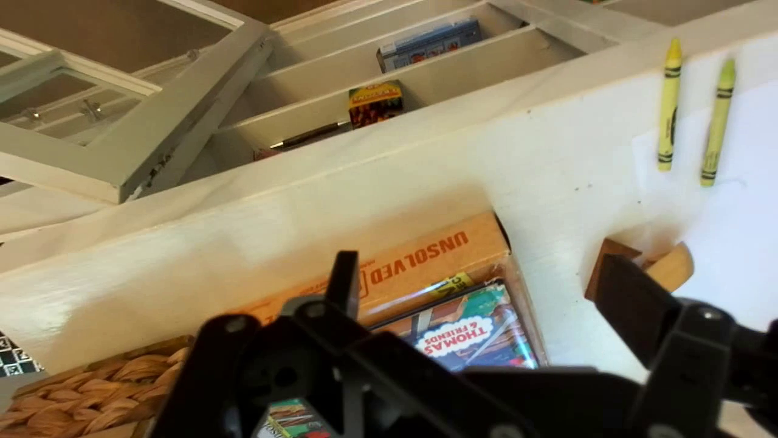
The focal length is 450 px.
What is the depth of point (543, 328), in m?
0.405
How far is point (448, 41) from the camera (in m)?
0.844
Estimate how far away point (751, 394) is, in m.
0.113
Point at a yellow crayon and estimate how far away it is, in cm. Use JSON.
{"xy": [725, 89], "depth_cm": 28.4}
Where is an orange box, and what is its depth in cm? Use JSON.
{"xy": [457, 257], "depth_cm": 29.8}
